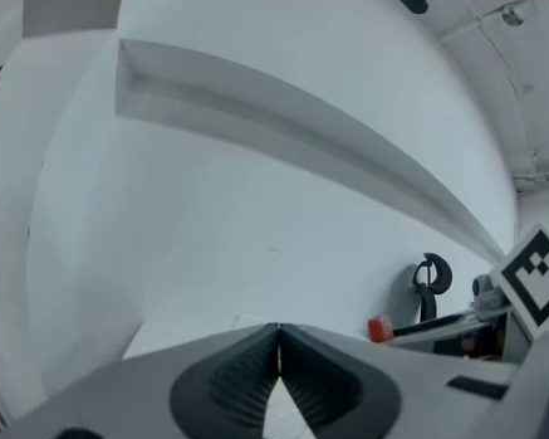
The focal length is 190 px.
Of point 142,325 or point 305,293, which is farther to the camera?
point 305,293

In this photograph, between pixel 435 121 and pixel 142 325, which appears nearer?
pixel 142 325

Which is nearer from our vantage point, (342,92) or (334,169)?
(342,92)

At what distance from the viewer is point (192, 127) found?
0.505m

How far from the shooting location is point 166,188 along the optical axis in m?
0.479

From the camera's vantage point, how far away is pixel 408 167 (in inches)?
26.34

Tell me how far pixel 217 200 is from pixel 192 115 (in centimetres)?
27.0

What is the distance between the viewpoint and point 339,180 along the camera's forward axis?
0.666 meters

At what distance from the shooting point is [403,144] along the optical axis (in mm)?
583

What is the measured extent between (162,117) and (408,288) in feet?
4.097

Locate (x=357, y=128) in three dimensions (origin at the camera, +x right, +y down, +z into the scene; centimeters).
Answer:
(26.4, -29.6, 55.3)

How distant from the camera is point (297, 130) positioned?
2.016 feet

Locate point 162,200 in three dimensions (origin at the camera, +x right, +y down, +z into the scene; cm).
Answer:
(-30.2, -5.4, 47.5)

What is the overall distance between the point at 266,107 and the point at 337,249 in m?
0.538

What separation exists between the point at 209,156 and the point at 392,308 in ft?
3.277

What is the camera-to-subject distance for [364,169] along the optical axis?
0.712 meters

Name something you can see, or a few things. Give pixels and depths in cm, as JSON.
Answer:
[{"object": "meat", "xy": [380, 328], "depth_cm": 15.2}]

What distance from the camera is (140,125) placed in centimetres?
45.5
